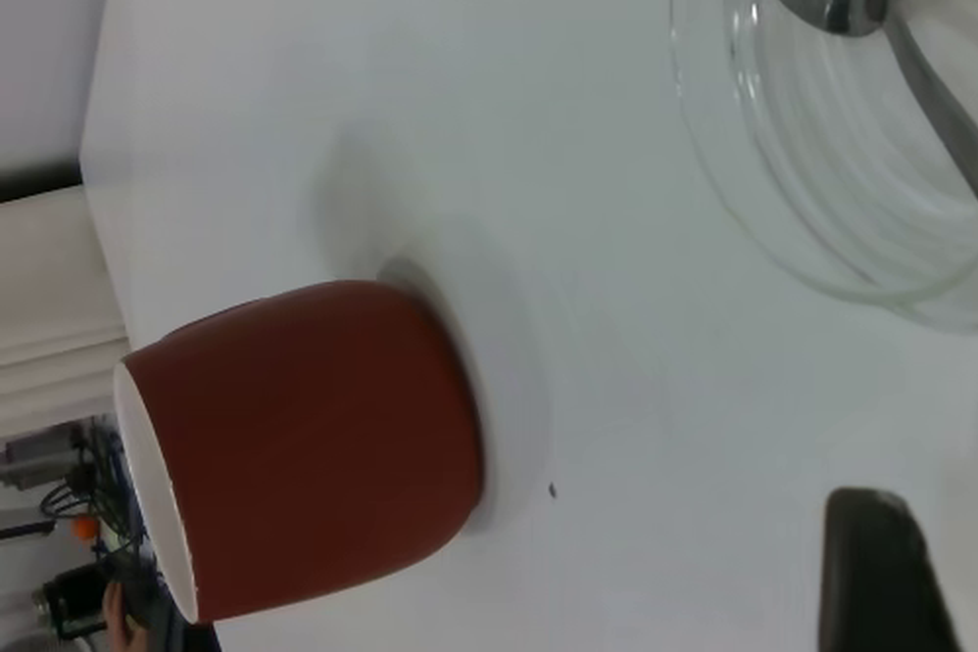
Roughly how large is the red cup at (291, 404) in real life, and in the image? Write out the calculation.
True size ≈ 8.7 cm
Edge pixels: (261, 302), (346, 585)
Size in the image = √((346 − 261)² + (585 − 302)²) = 295 px
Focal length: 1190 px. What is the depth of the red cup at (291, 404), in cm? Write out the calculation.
Depth = focal length × true size / size in the image = 1190 × 8.7 / 295 = 35.1 cm
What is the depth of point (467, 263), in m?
0.342
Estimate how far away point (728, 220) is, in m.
0.231
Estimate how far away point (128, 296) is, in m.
0.879
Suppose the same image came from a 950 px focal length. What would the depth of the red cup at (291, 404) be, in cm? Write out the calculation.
Depth = focal length × true size / size in the image = 950 × 8.7 / 295 = 28.0 cm
